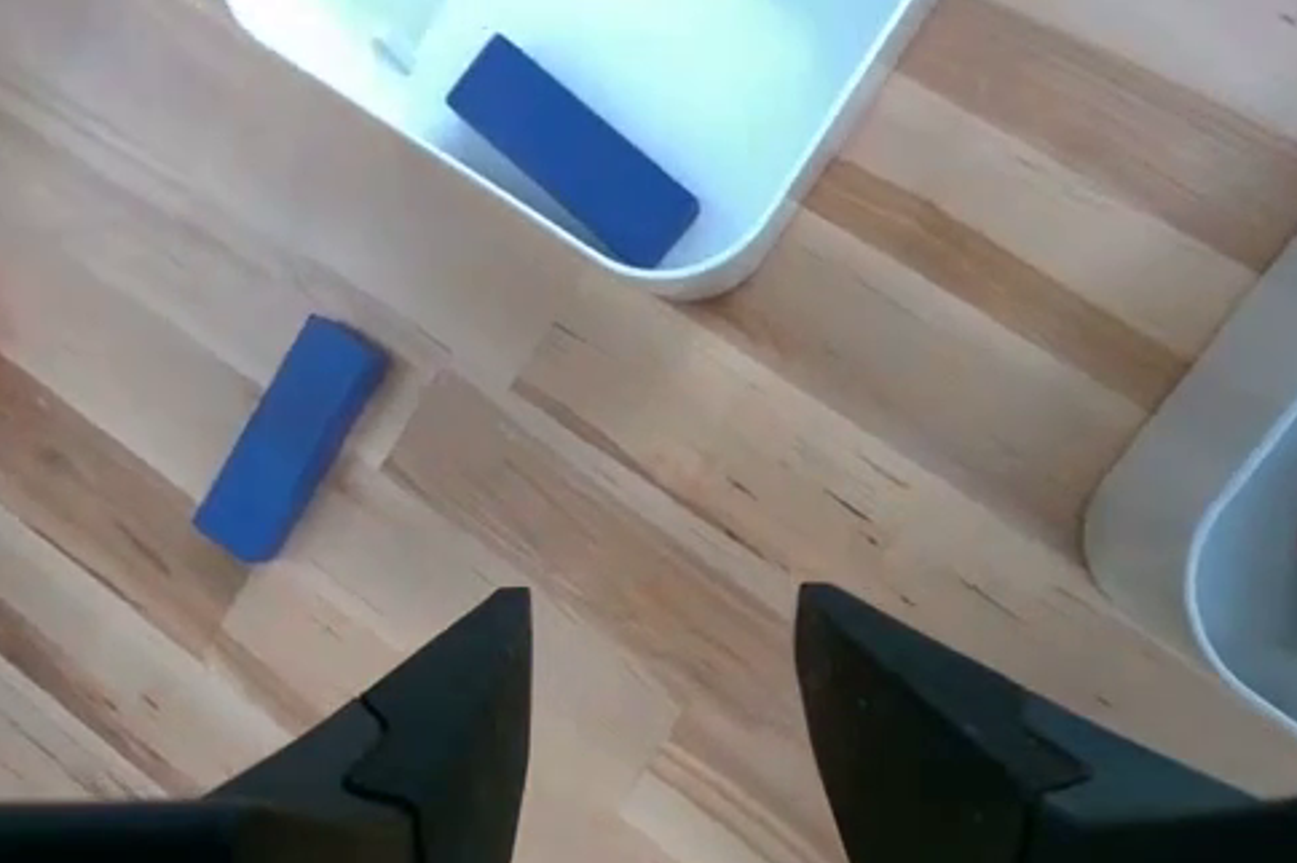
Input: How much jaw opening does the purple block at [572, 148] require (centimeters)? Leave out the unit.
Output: 2.4
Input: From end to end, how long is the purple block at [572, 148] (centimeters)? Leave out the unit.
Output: 7.7
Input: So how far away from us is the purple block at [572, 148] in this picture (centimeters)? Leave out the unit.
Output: 23.9
